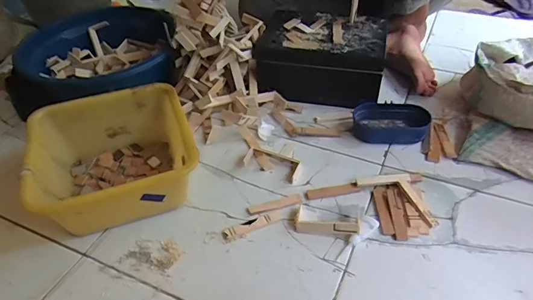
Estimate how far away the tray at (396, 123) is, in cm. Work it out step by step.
Edge pixels: (352, 120), (431, 122)
Physical span: about 16.5 cm
Apparent span = sqrt((431 - 352)^2 + (122 - 120)^2) = 79 px
Focal length: about 410 px
Distance = focal length * physical span / apparent span = 410 * 16.5 / 79 = 85.6 cm
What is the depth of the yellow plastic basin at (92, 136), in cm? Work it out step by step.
Edge pixels: (23, 158), (199, 158)
Physical span: about 31.8 cm
Apparent span = 199 - 23 = 176 px
Distance = focal length * physical span / apparent span = 410 * 31.8 / 176 = 74.1 cm
